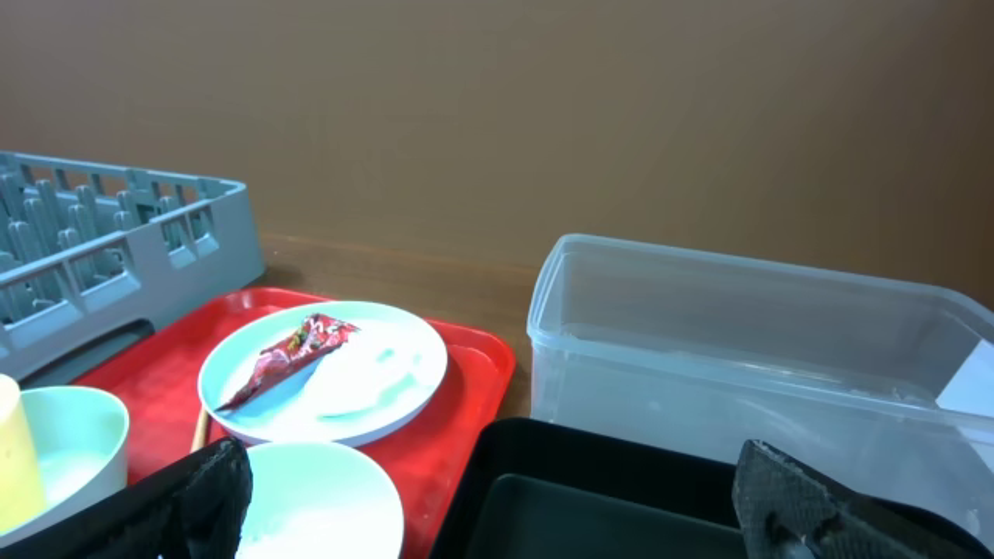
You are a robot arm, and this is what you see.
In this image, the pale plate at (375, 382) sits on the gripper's left.
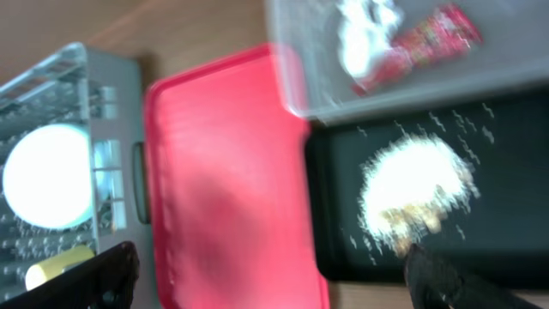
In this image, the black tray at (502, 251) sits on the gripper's right.
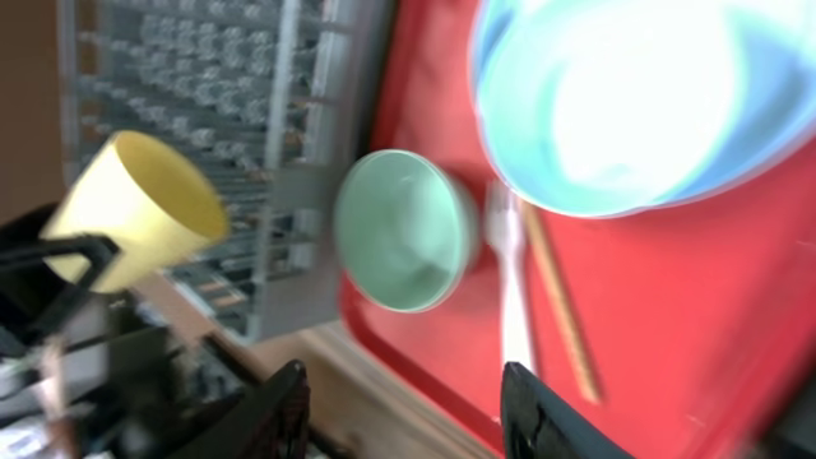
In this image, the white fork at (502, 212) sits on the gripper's right.
